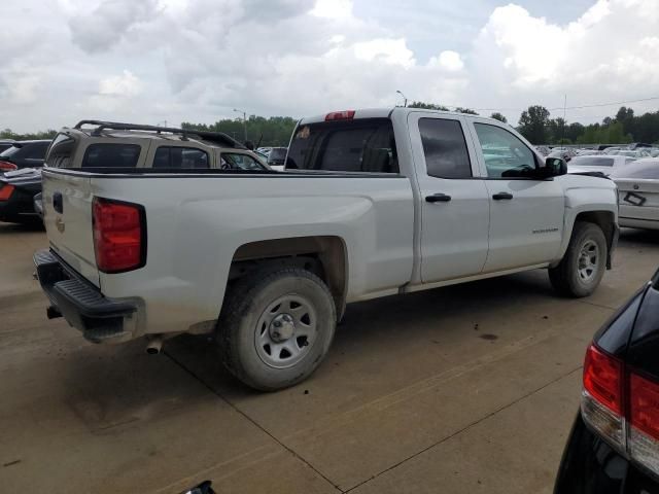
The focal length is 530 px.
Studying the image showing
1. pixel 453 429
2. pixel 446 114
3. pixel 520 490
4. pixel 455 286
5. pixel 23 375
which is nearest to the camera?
pixel 520 490

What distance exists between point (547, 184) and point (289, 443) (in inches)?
143

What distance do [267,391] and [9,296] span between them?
12.8 ft

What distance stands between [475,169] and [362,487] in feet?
9.71

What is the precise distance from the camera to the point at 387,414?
130 inches

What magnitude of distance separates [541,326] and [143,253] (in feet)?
12.1

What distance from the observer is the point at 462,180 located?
444cm

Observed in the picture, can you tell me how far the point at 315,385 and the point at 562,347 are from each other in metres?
2.16

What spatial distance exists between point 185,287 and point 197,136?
17.8 feet

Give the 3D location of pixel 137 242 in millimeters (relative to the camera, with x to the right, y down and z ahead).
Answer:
(-1029, -25, 2836)

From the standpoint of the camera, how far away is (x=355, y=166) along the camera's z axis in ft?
15.1

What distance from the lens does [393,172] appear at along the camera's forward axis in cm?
425

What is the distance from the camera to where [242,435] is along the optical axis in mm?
3059

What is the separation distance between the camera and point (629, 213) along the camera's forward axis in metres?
9.09

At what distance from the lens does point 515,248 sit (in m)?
4.91

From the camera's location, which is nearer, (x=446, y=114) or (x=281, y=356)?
(x=281, y=356)

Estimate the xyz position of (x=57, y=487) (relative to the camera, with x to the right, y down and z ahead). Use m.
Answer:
(-1.34, 1.18, 2.60)

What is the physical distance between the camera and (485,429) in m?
3.12

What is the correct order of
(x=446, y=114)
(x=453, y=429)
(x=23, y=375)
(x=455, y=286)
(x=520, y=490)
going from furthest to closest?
1. (x=455, y=286)
2. (x=446, y=114)
3. (x=23, y=375)
4. (x=453, y=429)
5. (x=520, y=490)

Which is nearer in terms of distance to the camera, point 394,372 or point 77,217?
point 77,217

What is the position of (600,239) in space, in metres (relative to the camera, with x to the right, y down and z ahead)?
(2.99, -0.08, 5.82)

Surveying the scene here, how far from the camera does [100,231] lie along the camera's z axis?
2807 millimetres

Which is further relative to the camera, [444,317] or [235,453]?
[444,317]
